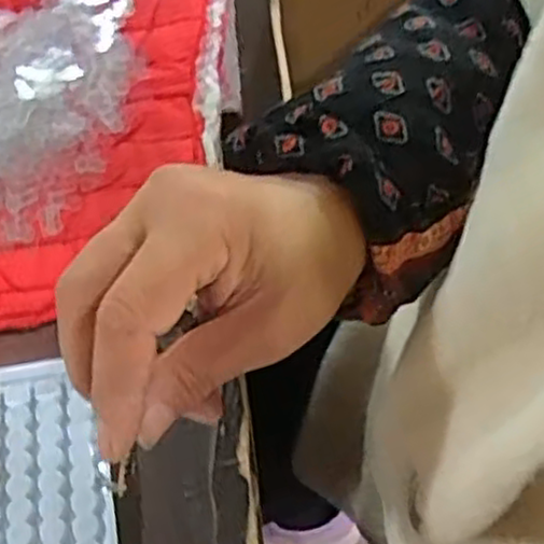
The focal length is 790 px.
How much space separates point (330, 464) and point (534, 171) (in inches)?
11.97

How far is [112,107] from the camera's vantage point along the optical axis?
1.475ft

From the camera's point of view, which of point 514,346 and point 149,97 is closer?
point 514,346

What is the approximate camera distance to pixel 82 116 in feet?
1.460

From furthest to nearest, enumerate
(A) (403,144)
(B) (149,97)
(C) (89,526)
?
(B) (149,97) > (C) (89,526) > (A) (403,144)

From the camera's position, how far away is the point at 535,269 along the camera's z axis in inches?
10.25

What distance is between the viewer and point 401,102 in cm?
30.8

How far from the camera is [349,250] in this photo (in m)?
0.278

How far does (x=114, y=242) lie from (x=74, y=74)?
23.7 cm

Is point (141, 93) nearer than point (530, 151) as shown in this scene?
No

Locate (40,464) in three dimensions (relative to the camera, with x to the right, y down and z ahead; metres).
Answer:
(-0.110, 0.092, 0.362)

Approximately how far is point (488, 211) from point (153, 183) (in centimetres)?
11.6

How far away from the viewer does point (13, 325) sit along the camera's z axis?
394 mm

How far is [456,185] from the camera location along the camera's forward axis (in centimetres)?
30.7

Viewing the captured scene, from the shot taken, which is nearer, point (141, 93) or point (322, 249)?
point (322, 249)

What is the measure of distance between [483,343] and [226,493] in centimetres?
14.4

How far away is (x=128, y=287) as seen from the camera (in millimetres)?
234

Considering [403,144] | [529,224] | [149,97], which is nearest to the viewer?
[529,224]

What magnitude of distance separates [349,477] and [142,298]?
1.051 feet

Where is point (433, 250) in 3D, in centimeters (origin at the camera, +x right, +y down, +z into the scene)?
(6.1, -0.8, 30.7)

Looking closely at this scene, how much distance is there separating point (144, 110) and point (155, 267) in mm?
232

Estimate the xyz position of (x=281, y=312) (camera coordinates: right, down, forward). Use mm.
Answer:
(3, 13, 258)

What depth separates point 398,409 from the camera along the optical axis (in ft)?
1.095
